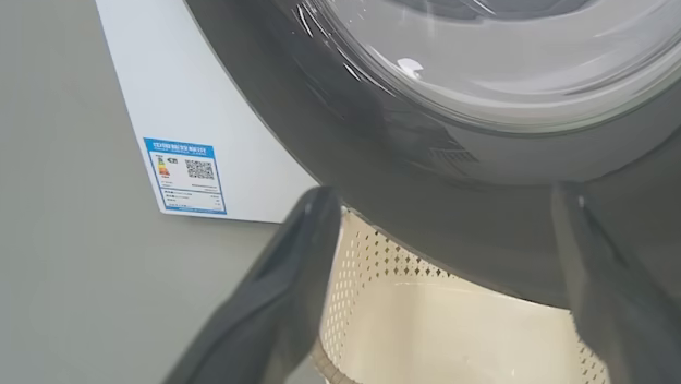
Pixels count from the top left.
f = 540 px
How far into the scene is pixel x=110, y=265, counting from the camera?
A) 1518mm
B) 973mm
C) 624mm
C)
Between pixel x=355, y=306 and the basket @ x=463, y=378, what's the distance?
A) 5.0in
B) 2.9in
A)
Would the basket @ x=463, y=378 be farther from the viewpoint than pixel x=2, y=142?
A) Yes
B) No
B)
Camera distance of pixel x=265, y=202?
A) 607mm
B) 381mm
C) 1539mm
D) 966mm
A)
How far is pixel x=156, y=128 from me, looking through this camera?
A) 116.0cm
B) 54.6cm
B)
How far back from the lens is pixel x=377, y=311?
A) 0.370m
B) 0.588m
B)
